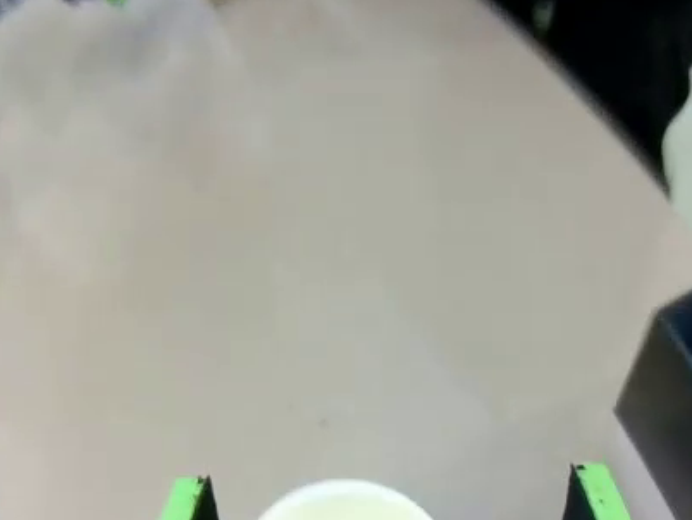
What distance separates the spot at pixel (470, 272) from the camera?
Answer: About 45.2 centimeters.
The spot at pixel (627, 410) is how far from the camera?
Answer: About 34.7 centimeters.
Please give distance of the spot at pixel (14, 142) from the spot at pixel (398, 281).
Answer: About 54.8 centimeters.
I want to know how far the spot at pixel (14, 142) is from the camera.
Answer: About 71.3 centimeters.
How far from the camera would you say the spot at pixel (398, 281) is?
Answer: About 46.4 centimeters.
